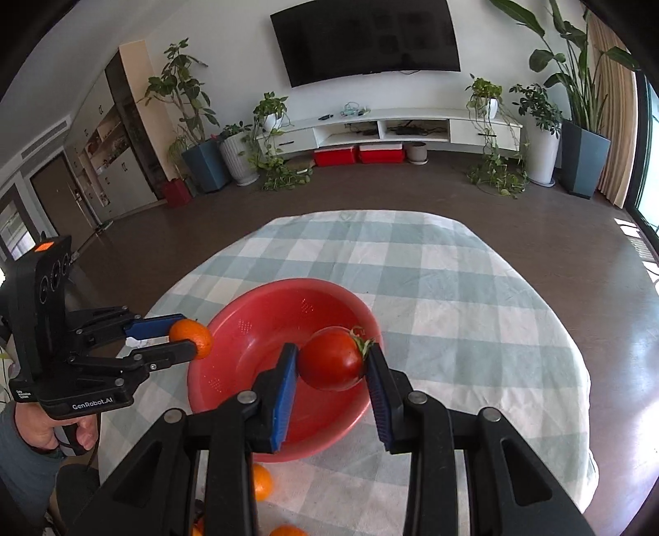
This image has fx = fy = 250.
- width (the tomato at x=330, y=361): 3.0 cm.
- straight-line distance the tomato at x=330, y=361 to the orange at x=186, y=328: 13.3 cm.
